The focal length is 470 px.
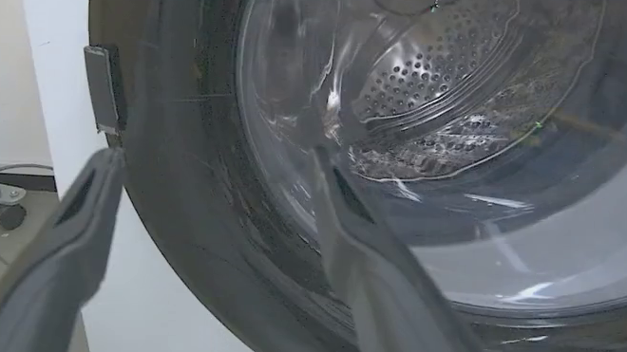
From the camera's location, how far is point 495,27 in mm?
365

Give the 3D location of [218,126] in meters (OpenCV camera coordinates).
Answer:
(-0.069, -0.036, 0.335)

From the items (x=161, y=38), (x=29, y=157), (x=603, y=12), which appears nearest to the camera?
(x=161, y=38)

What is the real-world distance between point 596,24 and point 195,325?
16.42 inches

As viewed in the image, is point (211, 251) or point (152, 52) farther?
point (211, 251)

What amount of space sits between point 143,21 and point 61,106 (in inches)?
4.29

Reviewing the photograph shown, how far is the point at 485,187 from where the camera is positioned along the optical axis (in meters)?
0.421

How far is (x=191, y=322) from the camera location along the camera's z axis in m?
0.450

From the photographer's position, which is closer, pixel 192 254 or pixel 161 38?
pixel 161 38

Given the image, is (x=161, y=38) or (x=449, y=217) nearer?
(x=161, y=38)

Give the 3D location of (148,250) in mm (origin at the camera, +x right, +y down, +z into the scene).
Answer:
(-146, 67, 402)

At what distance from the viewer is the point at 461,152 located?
41.3cm

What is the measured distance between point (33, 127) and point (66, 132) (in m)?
0.689

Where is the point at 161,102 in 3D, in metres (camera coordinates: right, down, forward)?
(-0.105, -0.050, 0.307)

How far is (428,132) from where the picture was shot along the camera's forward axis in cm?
40.5

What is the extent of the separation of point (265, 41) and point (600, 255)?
1.082 feet

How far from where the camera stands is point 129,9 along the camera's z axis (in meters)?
0.271

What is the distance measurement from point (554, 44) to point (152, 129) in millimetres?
303

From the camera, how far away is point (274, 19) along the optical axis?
0.323 metres

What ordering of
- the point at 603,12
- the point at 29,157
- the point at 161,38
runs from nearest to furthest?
the point at 161,38 < the point at 603,12 < the point at 29,157

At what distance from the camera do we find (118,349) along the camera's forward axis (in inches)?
18.49

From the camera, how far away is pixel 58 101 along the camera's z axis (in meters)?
0.323

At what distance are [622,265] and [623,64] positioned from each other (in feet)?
0.549
